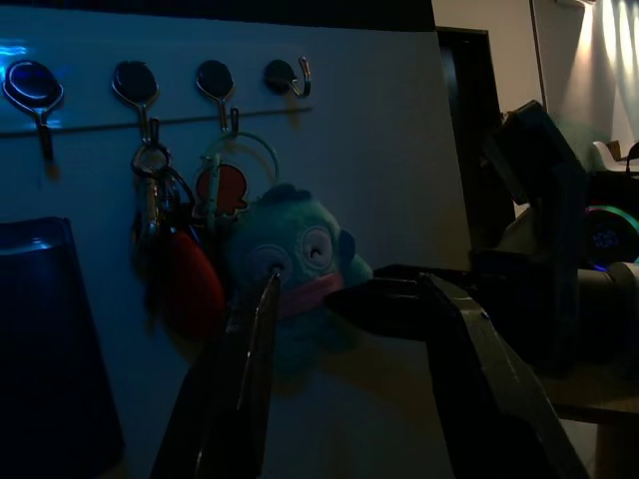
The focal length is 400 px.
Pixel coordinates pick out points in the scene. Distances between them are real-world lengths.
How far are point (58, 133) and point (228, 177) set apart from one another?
70mm

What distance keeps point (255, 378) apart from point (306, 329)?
11.2 centimetres

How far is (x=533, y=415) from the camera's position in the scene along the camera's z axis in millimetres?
65

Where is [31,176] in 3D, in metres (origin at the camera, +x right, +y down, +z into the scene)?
(-0.111, -0.020, 0.153)

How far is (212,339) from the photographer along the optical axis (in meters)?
0.082

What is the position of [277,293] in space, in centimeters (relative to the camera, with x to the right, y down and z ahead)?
(-1.2, 1.6, 10.4)

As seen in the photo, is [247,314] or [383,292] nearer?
[247,314]

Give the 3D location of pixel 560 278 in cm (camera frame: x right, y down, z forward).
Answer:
(9.0, 1.9, 15.8)

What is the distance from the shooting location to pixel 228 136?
20.8 centimetres

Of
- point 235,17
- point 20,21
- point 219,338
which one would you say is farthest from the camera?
point 235,17

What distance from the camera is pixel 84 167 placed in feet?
0.540

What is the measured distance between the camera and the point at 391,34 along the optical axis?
0.304 meters

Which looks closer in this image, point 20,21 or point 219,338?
point 219,338

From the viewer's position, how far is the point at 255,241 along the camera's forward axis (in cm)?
17.1

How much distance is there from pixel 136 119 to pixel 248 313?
5.27 inches

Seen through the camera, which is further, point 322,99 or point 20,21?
point 322,99

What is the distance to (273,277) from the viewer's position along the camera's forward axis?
104 mm

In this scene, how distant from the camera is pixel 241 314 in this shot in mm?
85

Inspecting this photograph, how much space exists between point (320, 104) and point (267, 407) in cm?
20.2

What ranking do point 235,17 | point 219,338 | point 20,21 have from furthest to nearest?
point 235,17 > point 20,21 > point 219,338

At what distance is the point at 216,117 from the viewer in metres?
0.206

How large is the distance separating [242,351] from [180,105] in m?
0.153

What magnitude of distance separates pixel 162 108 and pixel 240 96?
4.4 centimetres
